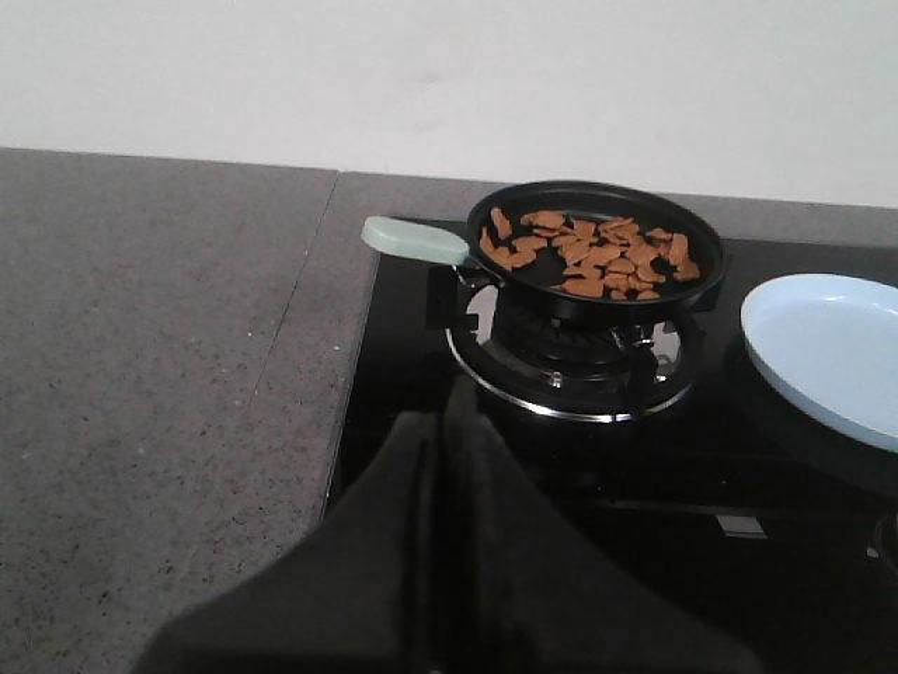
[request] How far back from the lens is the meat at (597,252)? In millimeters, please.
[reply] The depth is 459 mm.
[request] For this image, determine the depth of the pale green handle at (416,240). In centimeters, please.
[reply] Roughly 37.1 cm from the viewpoint.
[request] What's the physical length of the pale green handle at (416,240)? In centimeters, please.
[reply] I'd put the pale green handle at (416,240) at 6.0 cm.
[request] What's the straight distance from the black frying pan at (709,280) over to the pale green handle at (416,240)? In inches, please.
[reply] About 7.0 in.
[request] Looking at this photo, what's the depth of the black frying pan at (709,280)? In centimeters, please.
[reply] Its depth is about 40.9 cm.
